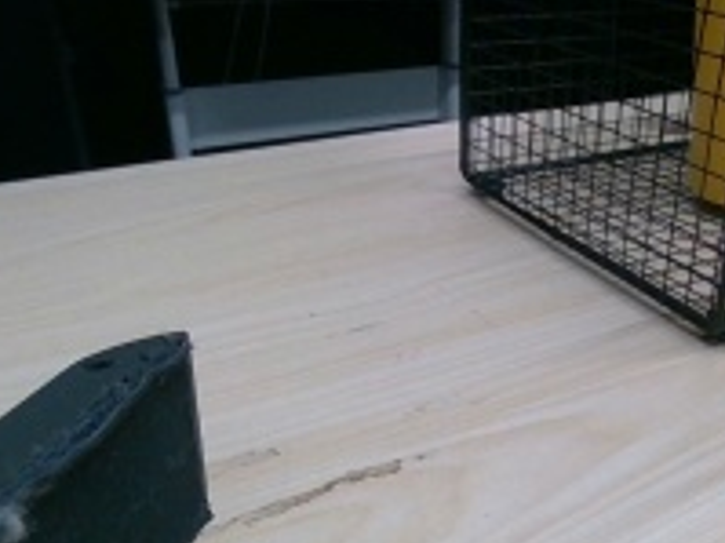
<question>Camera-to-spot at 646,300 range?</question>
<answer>0.315 meters.</answer>
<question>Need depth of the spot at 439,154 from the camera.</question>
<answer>0.511 meters.</answer>
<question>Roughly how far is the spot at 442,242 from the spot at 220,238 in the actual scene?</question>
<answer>0.105 meters.</answer>
